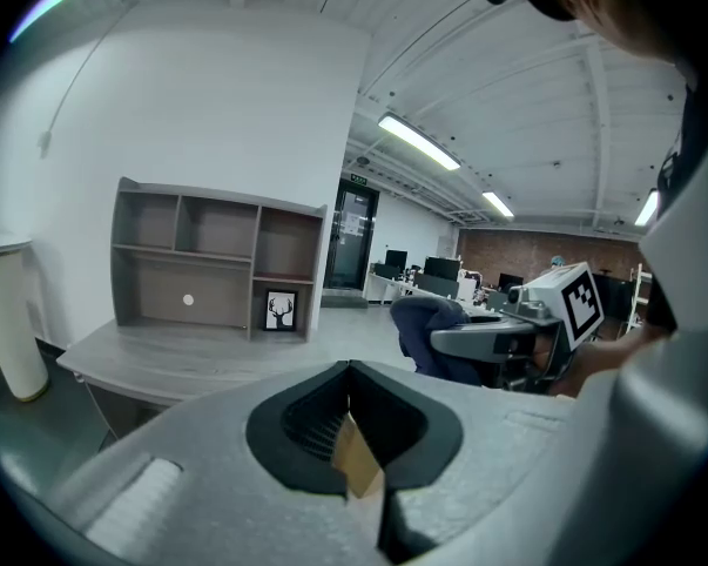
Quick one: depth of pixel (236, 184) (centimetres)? 62.3 centimetres
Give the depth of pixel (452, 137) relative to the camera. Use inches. 70.7 inches
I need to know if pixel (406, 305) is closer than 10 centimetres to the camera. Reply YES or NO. NO
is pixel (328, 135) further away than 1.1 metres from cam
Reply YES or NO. NO
